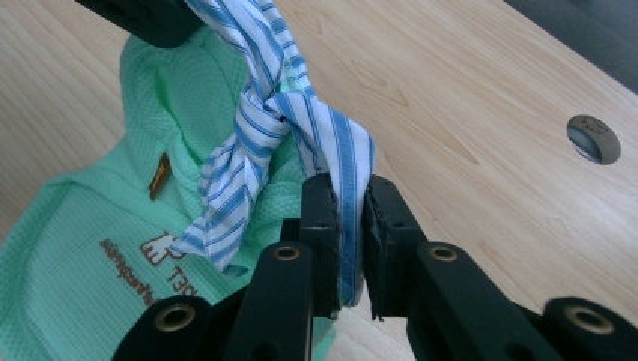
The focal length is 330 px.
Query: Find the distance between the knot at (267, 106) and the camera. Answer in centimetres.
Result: 8.8
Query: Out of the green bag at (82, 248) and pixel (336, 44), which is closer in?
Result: green bag at (82, 248)
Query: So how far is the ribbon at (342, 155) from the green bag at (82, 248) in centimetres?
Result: 18.6
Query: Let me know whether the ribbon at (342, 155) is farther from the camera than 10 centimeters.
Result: No
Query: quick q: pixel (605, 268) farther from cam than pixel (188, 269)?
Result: Yes
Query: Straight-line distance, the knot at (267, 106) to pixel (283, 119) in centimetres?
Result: 0.6
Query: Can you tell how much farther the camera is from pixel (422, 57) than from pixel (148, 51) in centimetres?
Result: 17.1
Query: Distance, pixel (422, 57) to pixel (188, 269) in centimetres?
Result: 25.1
